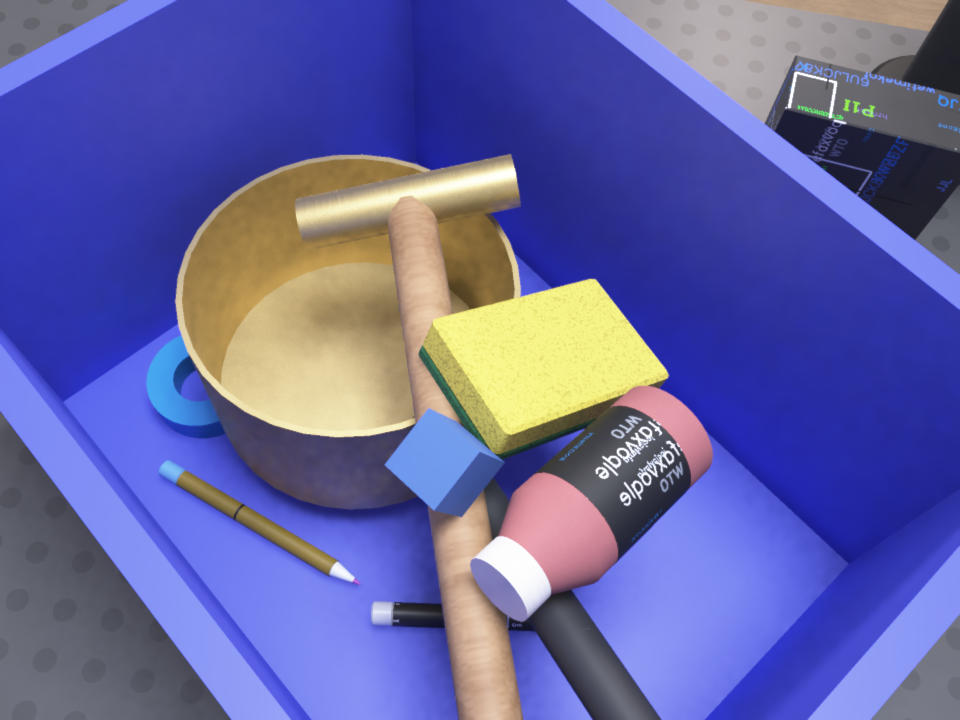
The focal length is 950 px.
Question: At what distance from the camera does the pen at pixel (255, 521) appear?
Answer: The camera is 52 cm from the pen at pixel (255, 521).

Question: At what distance from the camera does the bottle at pixel (593, 501) appear?
Answer: The camera is 36 cm from the bottle at pixel (593, 501).

Question: At what distance from the camera does the surface at (747, 333) appear?
Answer: The camera is 47 cm from the surface at (747, 333).

